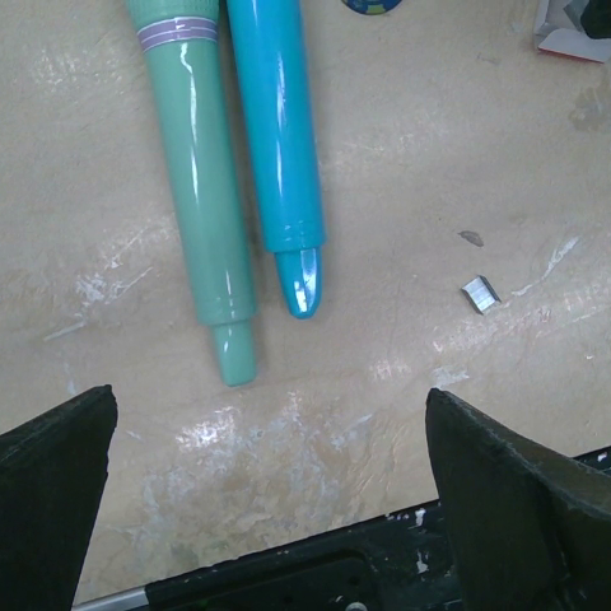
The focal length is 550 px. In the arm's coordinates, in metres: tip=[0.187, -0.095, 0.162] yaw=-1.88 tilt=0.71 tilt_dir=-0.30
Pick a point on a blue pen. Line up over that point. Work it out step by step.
Blue pen: pixel (301, 219)
Going straight down, the gripper lands at: (285, 317)
Offset right in the image ≈ 0.009 m
Offset up in the image ≈ 0.052 m
Image right, in the arm's axes = (cos(yaw), sin(yaw)) = (cos(-1.88), sin(-1.88)) = (-0.304, -0.953)
Image up, in the arm's axes = (-sin(yaw), cos(yaw)) = (0.953, -0.304)
Move = offset right × image right + offset up × image up = 0.009 × (-0.304, -0.953) + 0.052 × (0.953, -0.304) = (0.047, -0.024) m
Goal = tip + move = (0.187, -0.095) + (0.047, -0.024) = (0.234, -0.119) m
Distance to move = √(0.047² + (-0.024)²) = 0.053 m
Lined up before moving (within 0.02 m)? 0.053 ≥ 0.02, so no
